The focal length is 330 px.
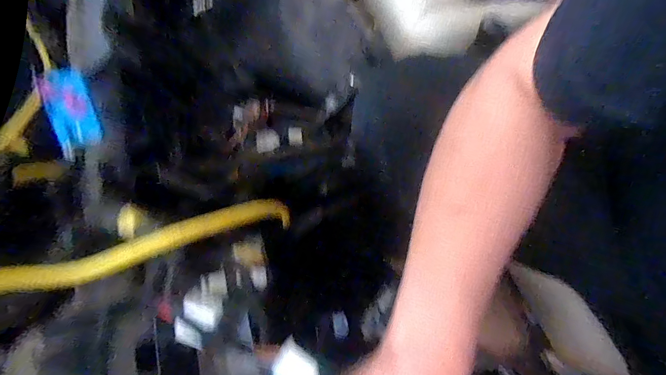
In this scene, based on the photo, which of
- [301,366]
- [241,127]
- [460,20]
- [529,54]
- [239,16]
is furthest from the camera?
[239,16]

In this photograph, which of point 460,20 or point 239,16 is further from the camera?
point 239,16

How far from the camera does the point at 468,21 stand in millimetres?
759

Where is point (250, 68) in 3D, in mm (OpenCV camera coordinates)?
(-230, -330, 925)

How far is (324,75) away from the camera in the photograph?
1.015 m

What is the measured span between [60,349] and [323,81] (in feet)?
2.991

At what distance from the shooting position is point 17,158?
12.87 inches

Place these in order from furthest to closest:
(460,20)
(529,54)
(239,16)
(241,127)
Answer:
(239,16) > (460,20) > (241,127) > (529,54)

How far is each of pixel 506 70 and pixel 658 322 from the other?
0.277 metres

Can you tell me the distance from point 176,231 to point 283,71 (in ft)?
2.801

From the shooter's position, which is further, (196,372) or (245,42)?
(245,42)

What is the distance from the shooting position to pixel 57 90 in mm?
225

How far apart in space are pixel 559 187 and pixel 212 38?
0.865 m

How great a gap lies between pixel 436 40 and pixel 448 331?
73.5 centimetres

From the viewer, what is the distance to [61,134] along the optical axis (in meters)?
0.226

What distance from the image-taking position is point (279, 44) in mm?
968

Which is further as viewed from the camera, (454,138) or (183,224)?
(454,138)

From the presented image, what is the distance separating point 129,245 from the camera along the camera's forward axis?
20.6 centimetres

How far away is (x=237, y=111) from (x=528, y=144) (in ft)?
1.694

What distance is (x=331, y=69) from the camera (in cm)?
101.9

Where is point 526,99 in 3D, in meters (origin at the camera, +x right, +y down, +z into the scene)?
(0.135, -0.062, 0.233)

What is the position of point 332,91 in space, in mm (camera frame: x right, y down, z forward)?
(-1, -291, 1013)

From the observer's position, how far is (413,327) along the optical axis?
10.12 inches
